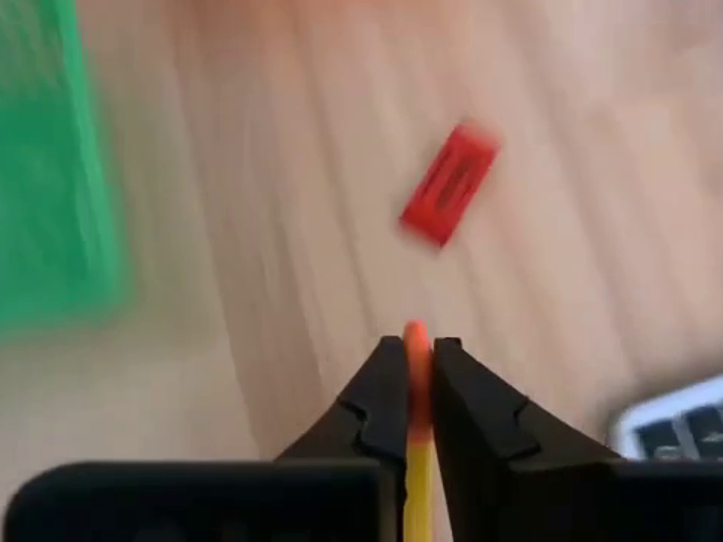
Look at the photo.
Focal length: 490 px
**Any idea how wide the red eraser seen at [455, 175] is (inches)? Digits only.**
0.8

